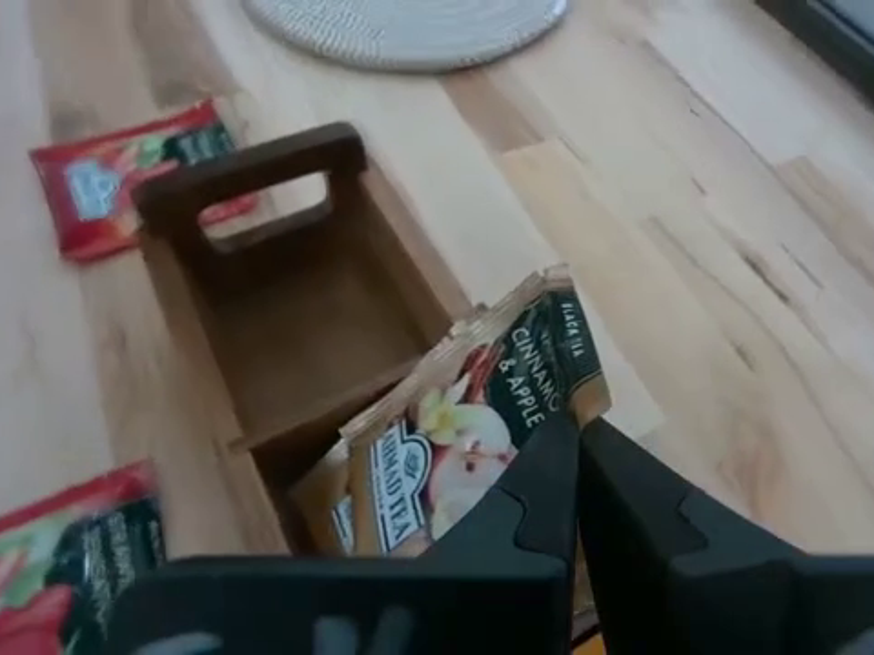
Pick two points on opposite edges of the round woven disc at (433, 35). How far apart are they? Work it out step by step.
Real size ≈ 13.8 cm
Edge pixels: (279, 35), (539, 35)
Size in pixels = 539 - 279 = 260 px
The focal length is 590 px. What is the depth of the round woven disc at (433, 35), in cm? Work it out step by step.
Depth = focal length × real size / size in pixels = 590 × 13.8 / 260 = 31.3 cm
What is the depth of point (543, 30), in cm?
32.9
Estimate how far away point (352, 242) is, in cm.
21.9
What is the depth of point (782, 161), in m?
0.300
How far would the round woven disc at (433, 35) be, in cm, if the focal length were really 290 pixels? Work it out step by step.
Depth = focal length × real size / size in pixels = 290 × 13.8 / 260 = 15.4 cm
